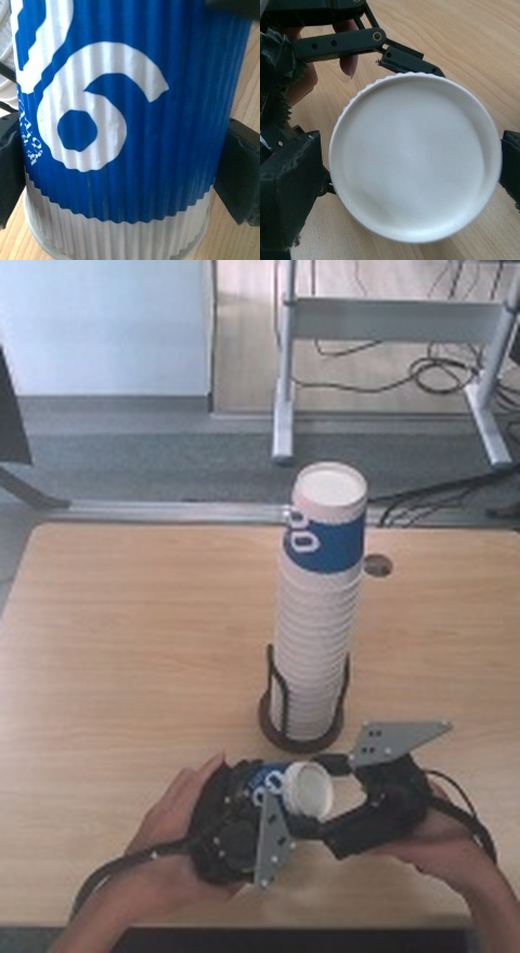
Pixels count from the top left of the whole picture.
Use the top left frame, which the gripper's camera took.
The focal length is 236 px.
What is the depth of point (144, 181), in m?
0.07
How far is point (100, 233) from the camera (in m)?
0.07
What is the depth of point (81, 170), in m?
0.07
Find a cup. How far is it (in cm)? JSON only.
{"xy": [126, 108], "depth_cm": 5.7}
